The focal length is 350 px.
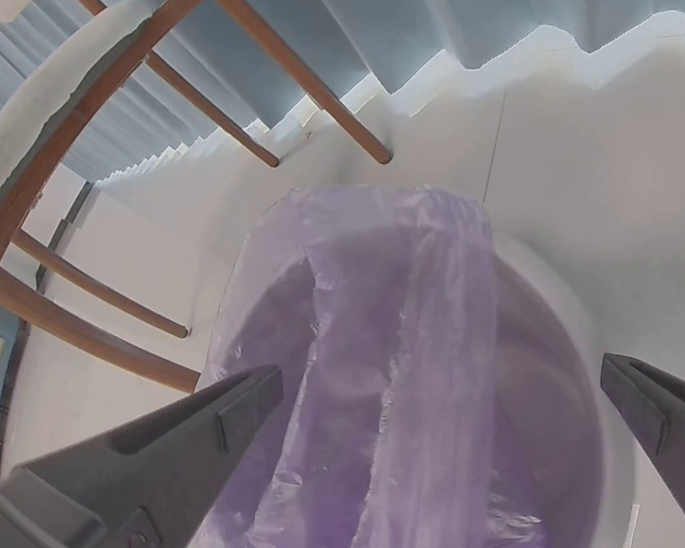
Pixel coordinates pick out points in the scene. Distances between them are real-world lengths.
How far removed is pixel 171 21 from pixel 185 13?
0.78 inches

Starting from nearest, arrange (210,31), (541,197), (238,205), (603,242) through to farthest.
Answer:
1. (603,242)
2. (541,197)
3. (210,31)
4. (238,205)

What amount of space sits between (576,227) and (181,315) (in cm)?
80.4

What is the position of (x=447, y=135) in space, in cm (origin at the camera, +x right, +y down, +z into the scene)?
(16.2, -22.1, 50.8)

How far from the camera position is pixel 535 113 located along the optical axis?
412 millimetres

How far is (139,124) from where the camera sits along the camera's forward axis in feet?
4.189

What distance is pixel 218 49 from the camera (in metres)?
0.681

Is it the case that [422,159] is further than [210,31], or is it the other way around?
[210,31]

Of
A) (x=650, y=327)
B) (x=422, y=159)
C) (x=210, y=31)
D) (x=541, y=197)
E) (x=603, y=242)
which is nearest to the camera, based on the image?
(x=650, y=327)

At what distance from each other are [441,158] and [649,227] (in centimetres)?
31.9

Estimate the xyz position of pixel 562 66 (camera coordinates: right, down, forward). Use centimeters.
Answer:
(33.4, -32.4, 40.5)

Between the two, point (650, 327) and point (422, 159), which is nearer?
point (650, 327)

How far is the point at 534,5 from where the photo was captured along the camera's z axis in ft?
1.259

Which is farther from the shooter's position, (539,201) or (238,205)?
(238,205)

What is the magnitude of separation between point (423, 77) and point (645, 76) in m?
0.420

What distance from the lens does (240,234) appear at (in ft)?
2.616

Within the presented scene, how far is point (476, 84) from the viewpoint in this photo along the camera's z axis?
0.510 metres

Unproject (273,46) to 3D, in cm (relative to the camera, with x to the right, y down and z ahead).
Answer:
(-10.5, -28.3, 39.7)

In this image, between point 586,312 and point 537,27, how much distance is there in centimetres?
48.4

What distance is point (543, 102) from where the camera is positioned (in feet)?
1.342

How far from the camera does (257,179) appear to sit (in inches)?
33.34

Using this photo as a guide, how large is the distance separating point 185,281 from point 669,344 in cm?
93.0

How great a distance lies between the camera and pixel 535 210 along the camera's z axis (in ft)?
1.202
